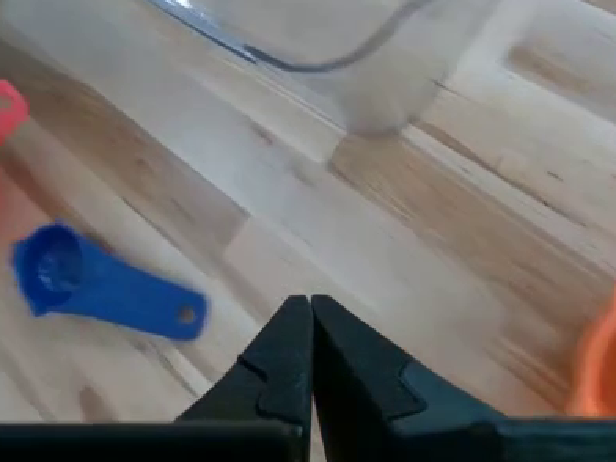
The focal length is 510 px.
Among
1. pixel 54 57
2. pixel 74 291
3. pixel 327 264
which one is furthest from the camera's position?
pixel 54 57

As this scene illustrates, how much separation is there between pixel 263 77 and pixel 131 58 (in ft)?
0.331

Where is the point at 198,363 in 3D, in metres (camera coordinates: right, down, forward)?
(-0.062, 0.075, 0.284)

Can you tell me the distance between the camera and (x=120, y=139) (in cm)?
32.4

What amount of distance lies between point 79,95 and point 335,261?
218 millimetres

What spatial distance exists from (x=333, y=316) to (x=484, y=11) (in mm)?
229

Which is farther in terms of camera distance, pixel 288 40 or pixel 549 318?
pixel 288 40

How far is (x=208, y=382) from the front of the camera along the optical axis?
0.281 metres

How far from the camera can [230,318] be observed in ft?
0.925

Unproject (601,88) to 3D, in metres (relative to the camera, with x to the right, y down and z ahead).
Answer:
(0.134, -0.065, 0.243)

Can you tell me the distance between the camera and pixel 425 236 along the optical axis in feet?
0.844

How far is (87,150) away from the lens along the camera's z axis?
332 mm

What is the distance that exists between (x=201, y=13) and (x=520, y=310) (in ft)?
0.828

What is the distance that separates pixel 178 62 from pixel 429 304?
0.696 feet

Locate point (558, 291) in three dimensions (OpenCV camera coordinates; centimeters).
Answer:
(11.1, 2.7, 23.6)

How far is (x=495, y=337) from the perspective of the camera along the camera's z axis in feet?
0.791

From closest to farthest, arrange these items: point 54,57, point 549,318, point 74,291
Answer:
point 549,318, point 74,291, point 54,57

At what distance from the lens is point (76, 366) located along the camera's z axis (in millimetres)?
309

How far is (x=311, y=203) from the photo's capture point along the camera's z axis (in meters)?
0.277

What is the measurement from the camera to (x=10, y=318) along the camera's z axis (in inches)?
13.05

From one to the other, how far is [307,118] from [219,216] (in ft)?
0.245

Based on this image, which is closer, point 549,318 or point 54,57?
point 549,318

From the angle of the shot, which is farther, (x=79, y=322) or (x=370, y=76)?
(x=79, y=322)
